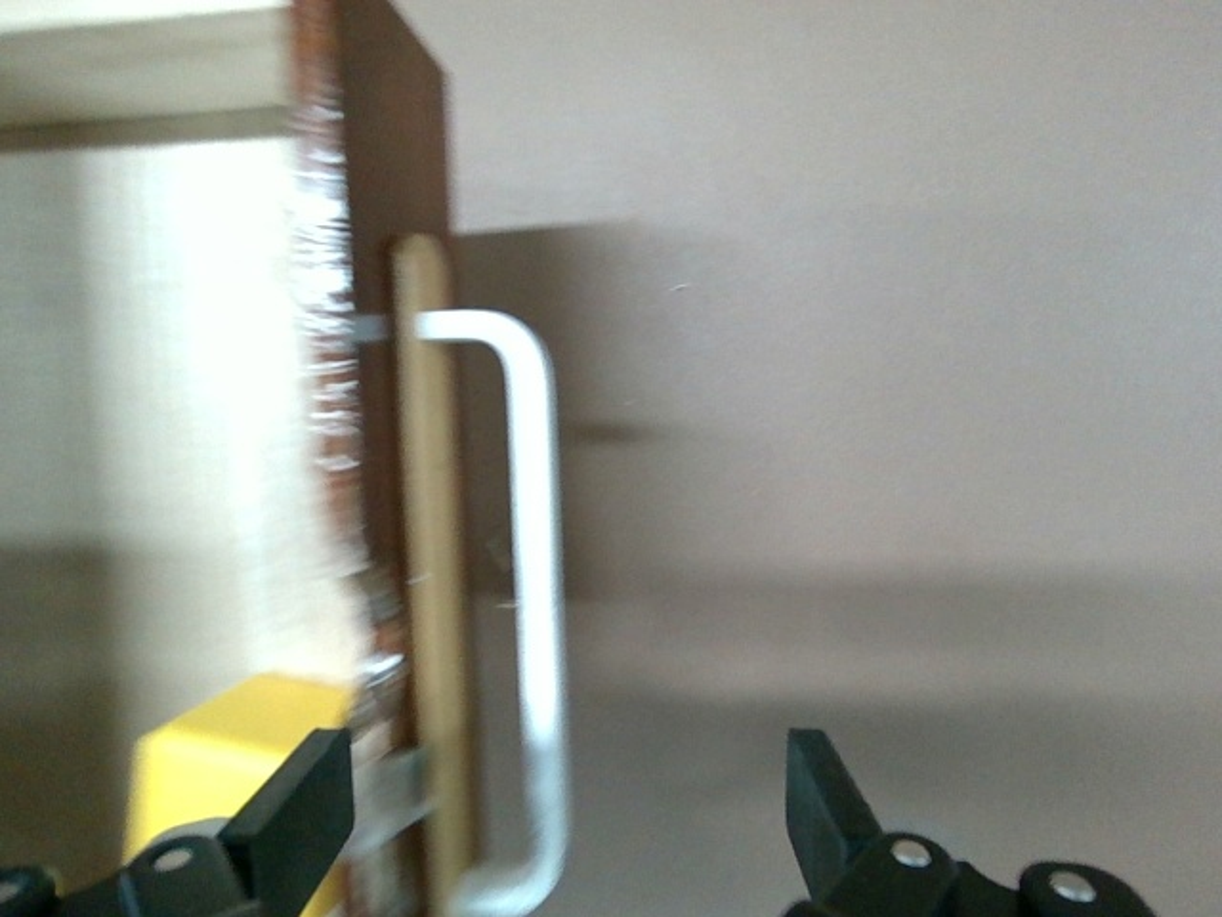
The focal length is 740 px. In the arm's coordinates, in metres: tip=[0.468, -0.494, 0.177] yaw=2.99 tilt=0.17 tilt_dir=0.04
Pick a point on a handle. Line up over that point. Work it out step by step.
Handle: pixel (489, 889)
Where the gripper would land: (662, 552)
Error right in the picture ≈ -0.033 m
Error up in the picture ≈ -0.064 m
Picture right, in the arm's axes = (cos(yaw), sin(yaw)) = (cos(2.99), sin(2.99)) = (-0.989, 0.151)
Picture up, in the arm's axes = (-sin(yaw), cos(yaw)) = (-0.151, -0.989)
Move = error right · picture right + error up · picture up = -0.033 · (-0.989, 0.151) + (-0.064) · (-0.151, -0.989) = (0.042, 0.058) m
Target = tip + move = (0.468, -0.494) + (0.042, 0.058) = (0.510, -0.436) m
Distance to move = √(0.042² + 0.058²) = 0.072 m
Lined up to begin with (within 0.02 m)? 0.072 ≥ 0.02, so no
